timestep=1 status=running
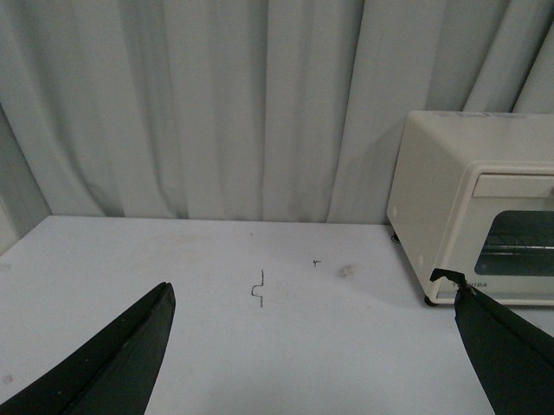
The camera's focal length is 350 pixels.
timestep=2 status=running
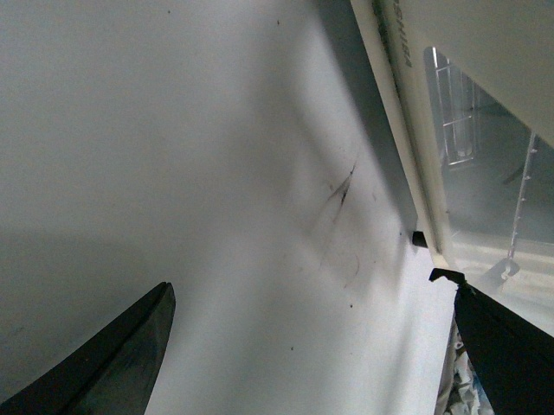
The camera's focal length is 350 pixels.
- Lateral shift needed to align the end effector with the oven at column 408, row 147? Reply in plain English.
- Something like 6.7 centimeters to the right.
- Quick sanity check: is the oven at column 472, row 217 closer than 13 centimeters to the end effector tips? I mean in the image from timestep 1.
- nope
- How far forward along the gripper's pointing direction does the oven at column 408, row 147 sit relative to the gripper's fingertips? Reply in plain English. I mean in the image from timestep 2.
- Roughly 11.1 centimeters ahead of the tips.
